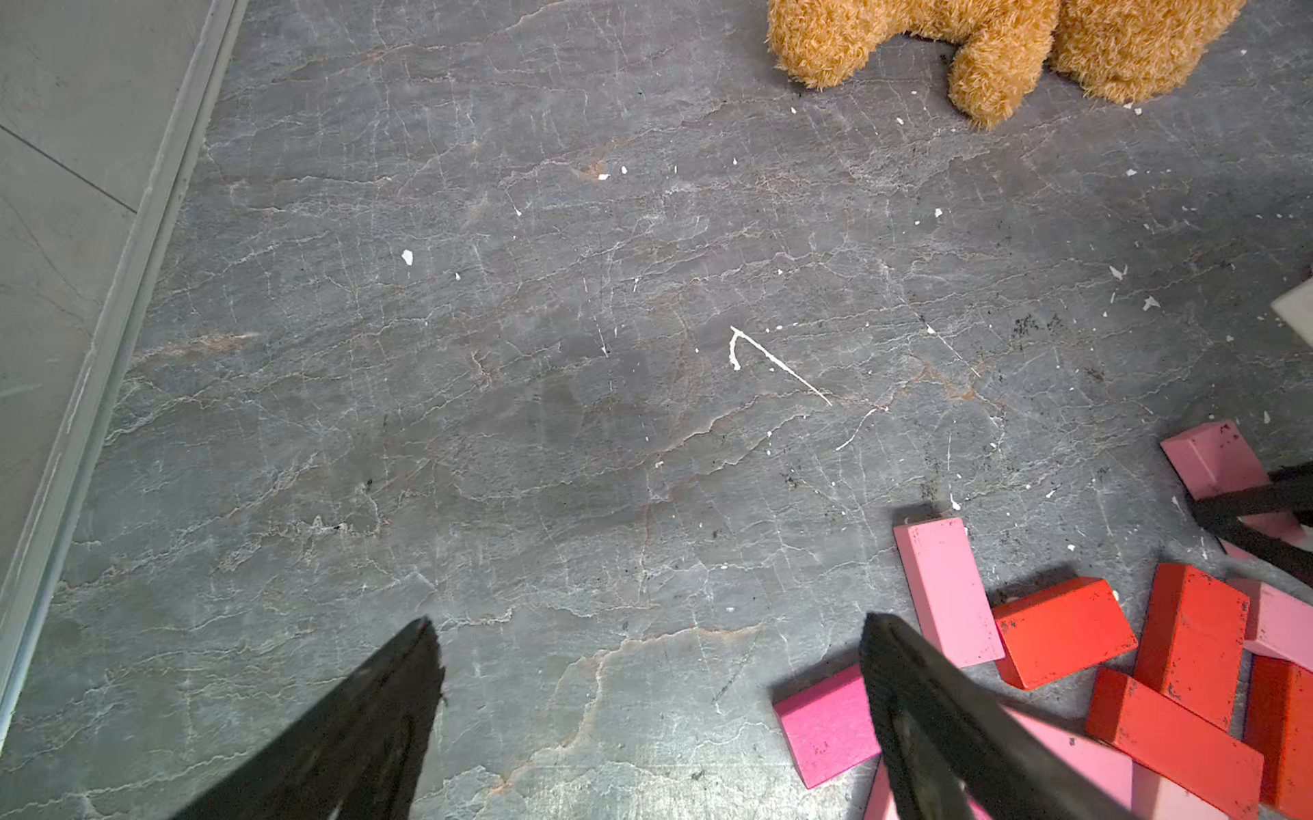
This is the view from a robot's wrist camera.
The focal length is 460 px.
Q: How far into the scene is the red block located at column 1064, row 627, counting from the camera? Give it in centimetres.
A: Around 20.9 cm.
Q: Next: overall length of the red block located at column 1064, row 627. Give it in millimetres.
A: 59 mm or so.
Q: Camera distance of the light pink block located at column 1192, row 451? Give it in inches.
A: The light pink block located at column 1192, row 451 sits about 9.2 in away.
